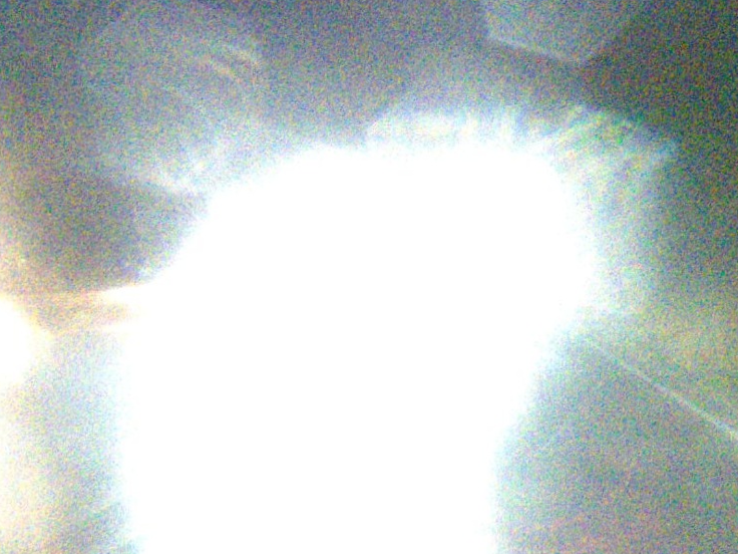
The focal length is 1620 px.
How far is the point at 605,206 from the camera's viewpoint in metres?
78.5

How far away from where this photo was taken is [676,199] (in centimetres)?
5469

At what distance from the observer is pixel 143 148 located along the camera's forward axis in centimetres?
6325

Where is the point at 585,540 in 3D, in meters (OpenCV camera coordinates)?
(1.22, 1.43, 9.13)

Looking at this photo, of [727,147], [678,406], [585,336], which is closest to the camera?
[678,406]

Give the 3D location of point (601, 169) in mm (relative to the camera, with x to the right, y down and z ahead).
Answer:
(10203, -4515, 70765)

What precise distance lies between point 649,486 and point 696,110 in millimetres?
32979

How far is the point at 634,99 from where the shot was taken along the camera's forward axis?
63.4 m

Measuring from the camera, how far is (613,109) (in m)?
63.4

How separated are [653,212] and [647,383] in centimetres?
4561

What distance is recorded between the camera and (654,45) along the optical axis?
63214 millimetres

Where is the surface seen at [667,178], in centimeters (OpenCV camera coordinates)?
(1020, -321, 5470)

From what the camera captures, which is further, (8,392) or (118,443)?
(8,392)

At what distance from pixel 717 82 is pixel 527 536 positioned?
32.2 m

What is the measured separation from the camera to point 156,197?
207ft

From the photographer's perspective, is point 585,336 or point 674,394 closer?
point 674,394

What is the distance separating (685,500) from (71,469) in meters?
4.48

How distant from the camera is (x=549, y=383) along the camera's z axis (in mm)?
21613

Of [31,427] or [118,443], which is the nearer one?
[118,443]

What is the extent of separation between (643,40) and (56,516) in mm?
55599

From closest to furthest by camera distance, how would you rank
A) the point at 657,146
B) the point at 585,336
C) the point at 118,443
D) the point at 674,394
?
the point at 118,443
the point at 674,394
the point at 585,336
the point at 657,146

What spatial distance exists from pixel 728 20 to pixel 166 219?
30.9m

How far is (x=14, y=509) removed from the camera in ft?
33.8
